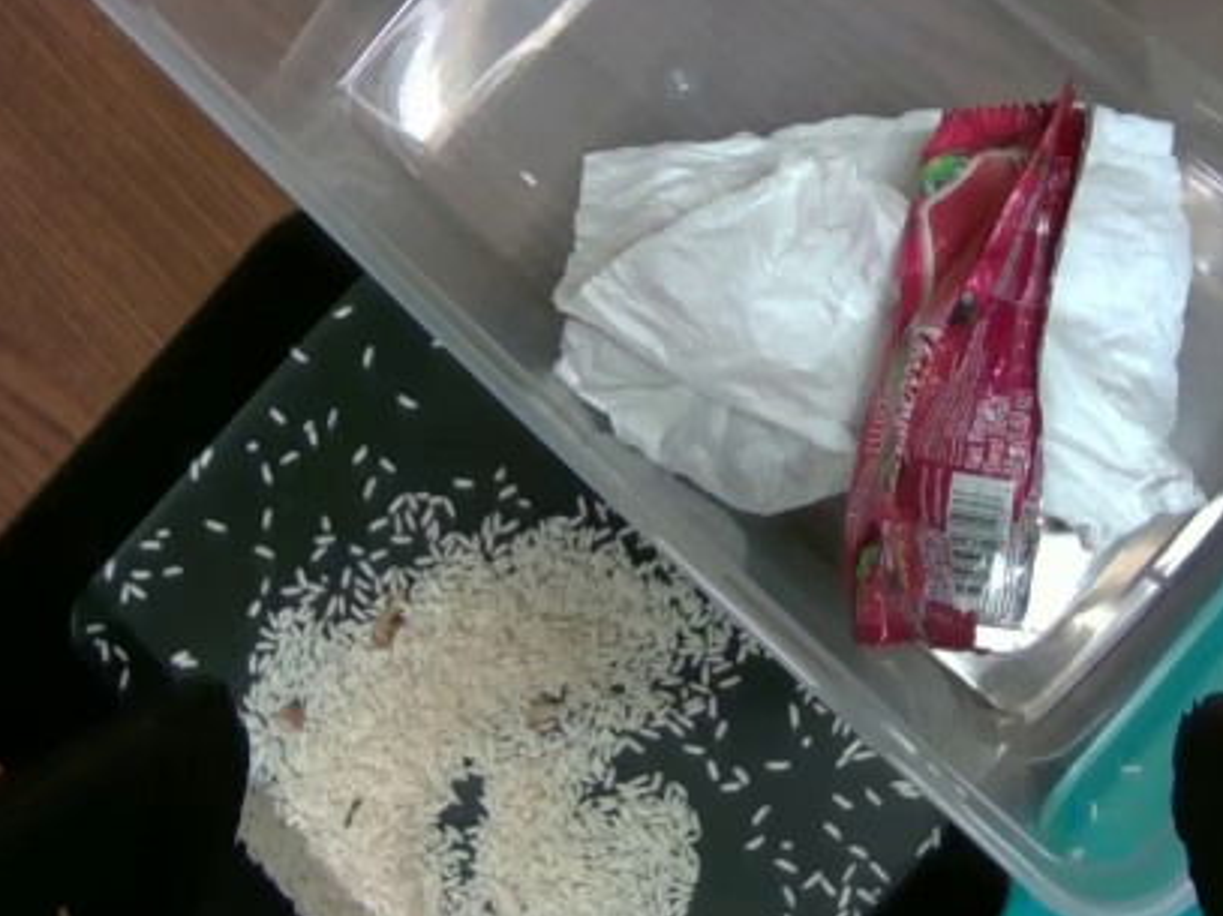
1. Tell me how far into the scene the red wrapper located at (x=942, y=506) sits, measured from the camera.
23.9cm
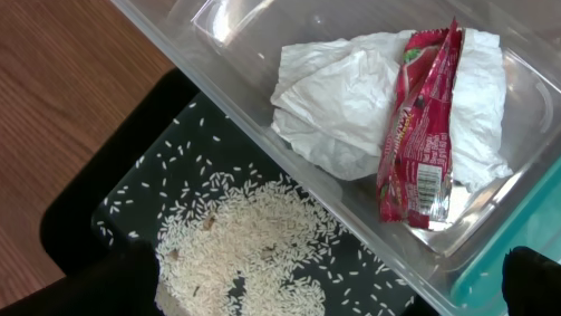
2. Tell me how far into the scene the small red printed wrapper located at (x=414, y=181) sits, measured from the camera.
23.9cm
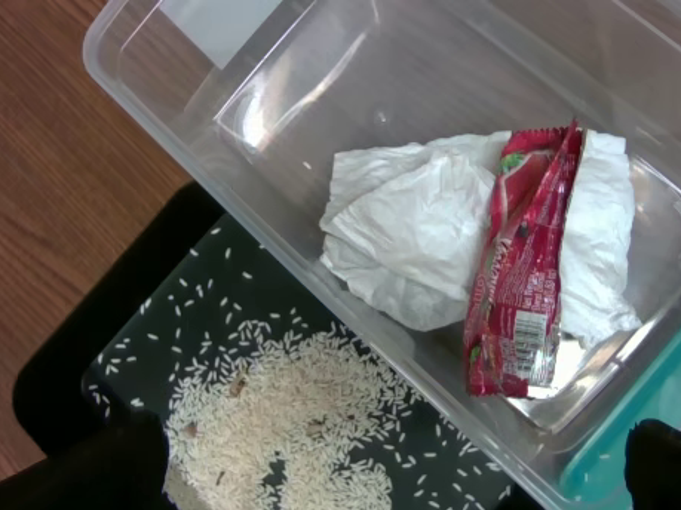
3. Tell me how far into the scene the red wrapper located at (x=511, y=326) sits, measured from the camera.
23.9cm
